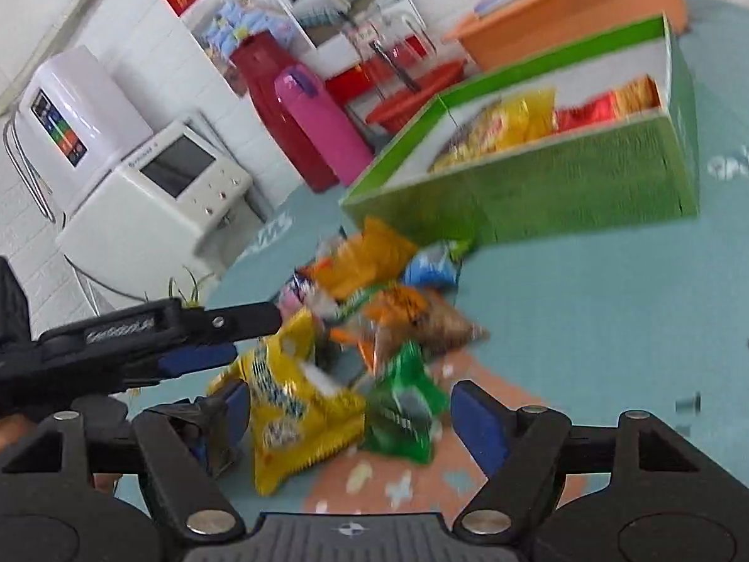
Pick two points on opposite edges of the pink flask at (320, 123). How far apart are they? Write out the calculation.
Physical size ≈ 5.8 cm
Endpoints: (307, 134), (341, 109)
Apparent size = √((341 - 307)² + (134 - 109)²) = 42 px
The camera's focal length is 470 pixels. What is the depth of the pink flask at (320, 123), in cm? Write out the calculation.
Distance from the camera = focal length × physical size / apparent size = 470 × 5.8 / 42 = 64.9 cm
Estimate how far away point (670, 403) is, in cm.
15.1
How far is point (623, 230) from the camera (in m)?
0.243
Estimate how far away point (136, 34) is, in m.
0.811
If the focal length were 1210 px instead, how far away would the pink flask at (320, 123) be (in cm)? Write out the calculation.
Distance from the camera = focal length × physical size / apparent size = 1210 × 5.8 / 42 = 167.1 cm
